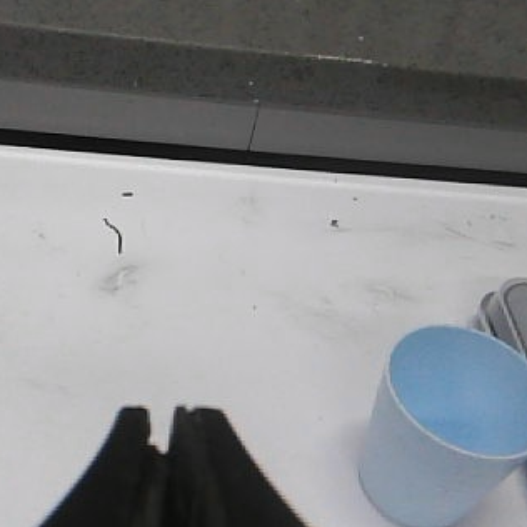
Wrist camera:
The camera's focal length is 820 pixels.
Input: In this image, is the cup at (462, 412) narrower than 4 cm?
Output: no
